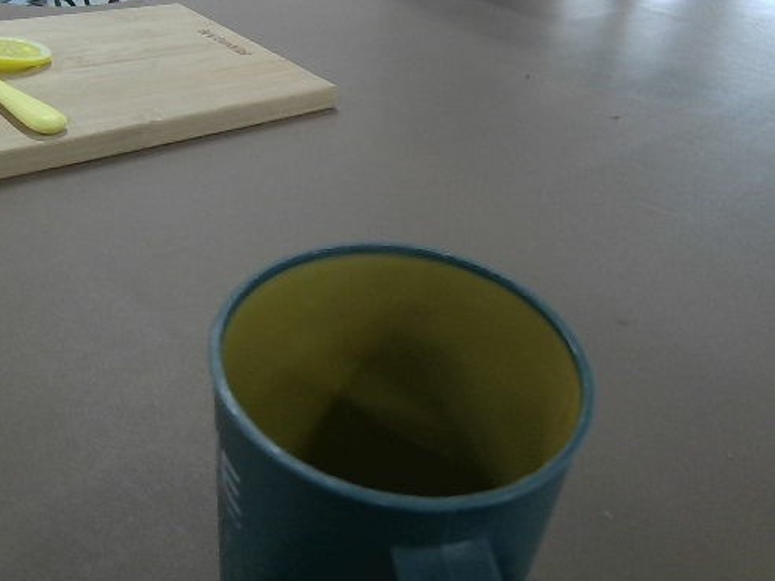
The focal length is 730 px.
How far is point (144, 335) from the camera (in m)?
0.30
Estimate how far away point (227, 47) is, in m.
0.57
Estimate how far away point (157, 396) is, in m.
0.27
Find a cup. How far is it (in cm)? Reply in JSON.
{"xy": [404, 396], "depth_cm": 19.7}
